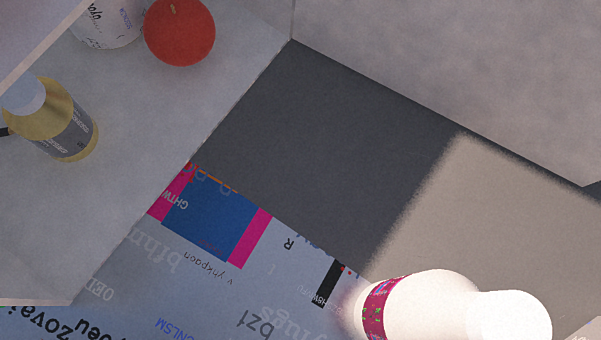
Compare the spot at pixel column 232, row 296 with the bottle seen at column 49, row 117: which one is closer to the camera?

The bottle seen at column 49, row 117.

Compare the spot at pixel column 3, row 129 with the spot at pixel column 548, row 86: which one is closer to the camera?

The spot at pixel column 548, row 86.

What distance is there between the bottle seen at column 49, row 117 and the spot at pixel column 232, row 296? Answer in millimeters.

Around 199 mm.

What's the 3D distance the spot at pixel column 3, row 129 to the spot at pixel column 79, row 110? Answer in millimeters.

Around 88 mm.

